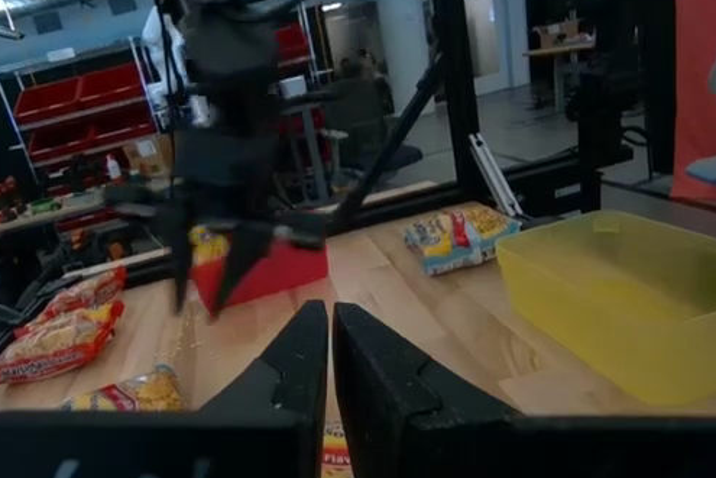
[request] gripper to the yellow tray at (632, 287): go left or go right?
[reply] right
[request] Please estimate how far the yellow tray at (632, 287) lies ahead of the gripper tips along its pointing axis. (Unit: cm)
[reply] 30.0 cm
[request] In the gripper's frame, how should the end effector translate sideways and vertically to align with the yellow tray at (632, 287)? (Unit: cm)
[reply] right: 30.6 cm / down: 13.2 cm
